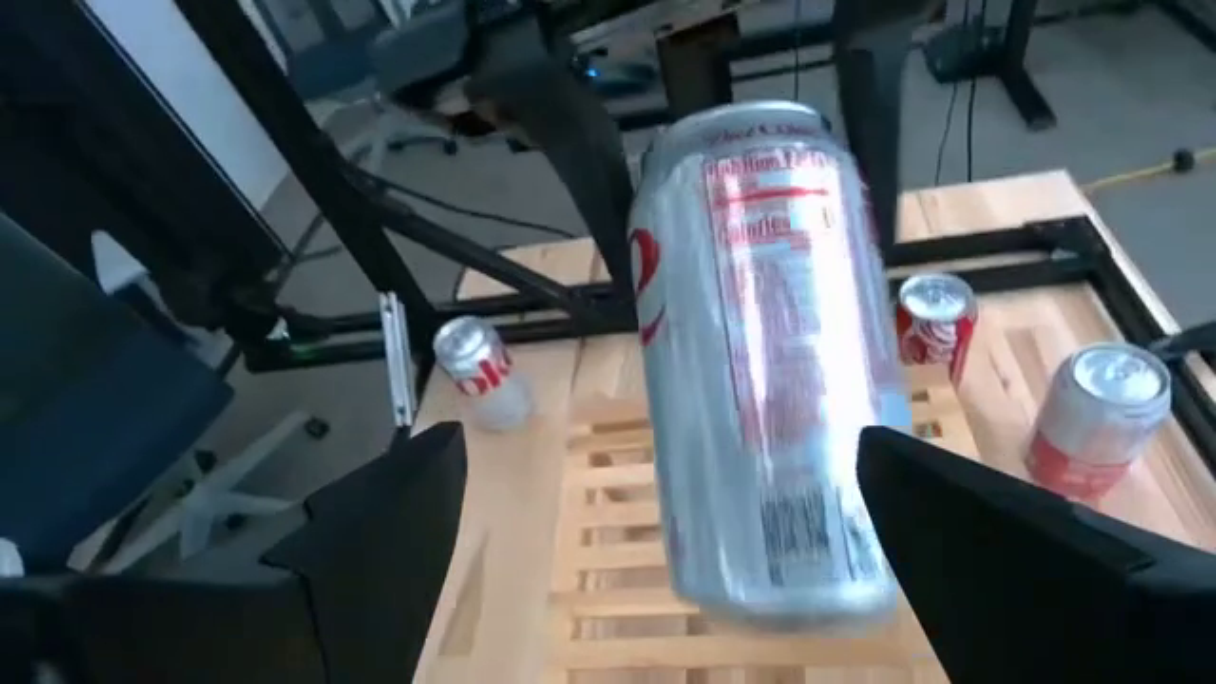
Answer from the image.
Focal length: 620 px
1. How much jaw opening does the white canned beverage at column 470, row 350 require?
5.5 centimeters
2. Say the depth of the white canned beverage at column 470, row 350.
58.8 centimeters
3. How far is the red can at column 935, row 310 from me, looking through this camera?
48.6 centimeters
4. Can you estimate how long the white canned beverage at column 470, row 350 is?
13.0 centimeters
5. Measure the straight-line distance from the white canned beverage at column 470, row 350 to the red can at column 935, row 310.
40.7 centimeters
